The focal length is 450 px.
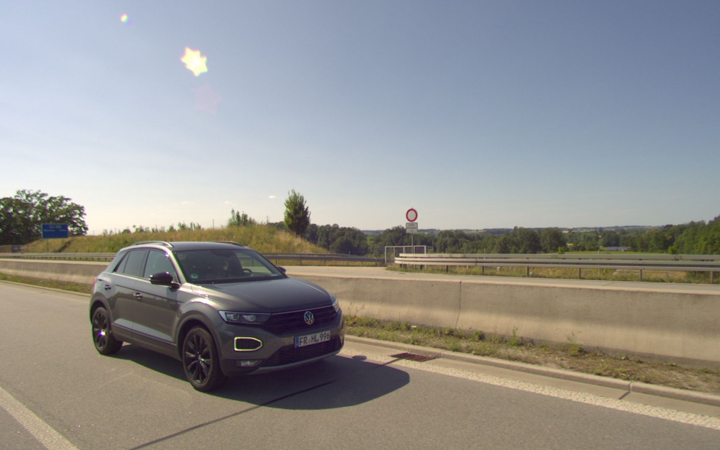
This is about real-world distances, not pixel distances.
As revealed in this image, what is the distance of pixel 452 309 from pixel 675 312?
2.95 metres

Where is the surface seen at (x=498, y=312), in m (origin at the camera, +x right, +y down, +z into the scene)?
(2.07, 1.28, 6.78)

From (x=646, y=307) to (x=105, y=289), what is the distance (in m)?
7.51

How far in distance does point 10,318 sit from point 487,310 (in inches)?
415

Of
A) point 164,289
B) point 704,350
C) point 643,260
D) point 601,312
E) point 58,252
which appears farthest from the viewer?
point 58,252

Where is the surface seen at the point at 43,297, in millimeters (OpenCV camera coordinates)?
(-10662, 2365, 15031)

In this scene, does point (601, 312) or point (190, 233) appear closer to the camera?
point (601, 312)

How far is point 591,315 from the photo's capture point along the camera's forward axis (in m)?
6.02

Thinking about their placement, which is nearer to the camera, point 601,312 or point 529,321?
point 601,312

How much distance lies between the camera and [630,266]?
1614 centimetres

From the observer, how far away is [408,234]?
25643 millimetres

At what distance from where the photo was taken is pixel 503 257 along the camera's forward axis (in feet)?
63.7

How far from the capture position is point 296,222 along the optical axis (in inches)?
1764

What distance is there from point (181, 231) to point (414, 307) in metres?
60.7

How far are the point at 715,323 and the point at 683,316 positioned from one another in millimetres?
302

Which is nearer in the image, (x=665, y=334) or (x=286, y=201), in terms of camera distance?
(x=665, y=334)

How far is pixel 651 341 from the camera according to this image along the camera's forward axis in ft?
17.9

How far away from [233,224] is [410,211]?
32.9m

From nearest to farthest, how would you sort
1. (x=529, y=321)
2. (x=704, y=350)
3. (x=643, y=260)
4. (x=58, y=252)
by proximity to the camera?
(x=704, y=350)
(x=529, y=321)
(x=643, y=260)
(x=58, y=252)

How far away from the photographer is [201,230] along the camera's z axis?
60.3 metres

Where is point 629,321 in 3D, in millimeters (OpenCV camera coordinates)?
(3388, 1184, 5724)

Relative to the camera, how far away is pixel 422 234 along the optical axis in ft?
83.4

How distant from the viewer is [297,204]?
4593 centimetres
